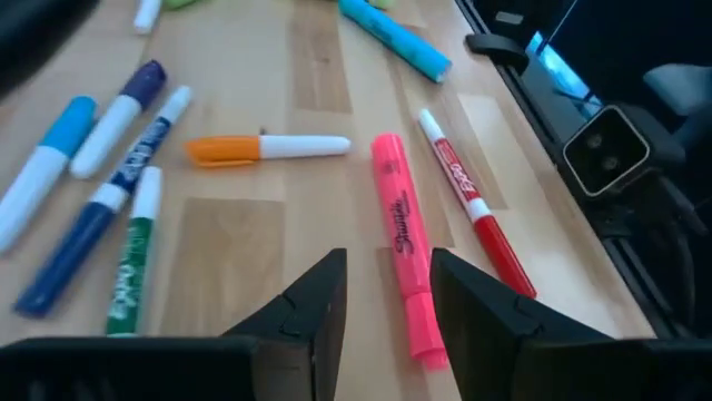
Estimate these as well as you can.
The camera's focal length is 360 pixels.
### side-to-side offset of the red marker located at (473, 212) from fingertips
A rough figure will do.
Something like 0.05 m right.

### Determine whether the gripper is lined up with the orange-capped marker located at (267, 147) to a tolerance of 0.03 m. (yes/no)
no

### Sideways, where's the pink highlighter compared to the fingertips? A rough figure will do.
Looks like 0.01 m right.

